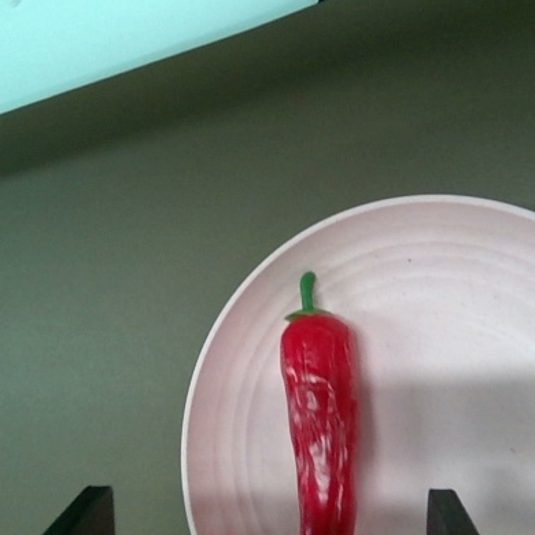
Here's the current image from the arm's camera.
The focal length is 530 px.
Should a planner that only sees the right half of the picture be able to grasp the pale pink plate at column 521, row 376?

yes

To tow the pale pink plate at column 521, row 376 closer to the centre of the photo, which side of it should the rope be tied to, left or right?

left

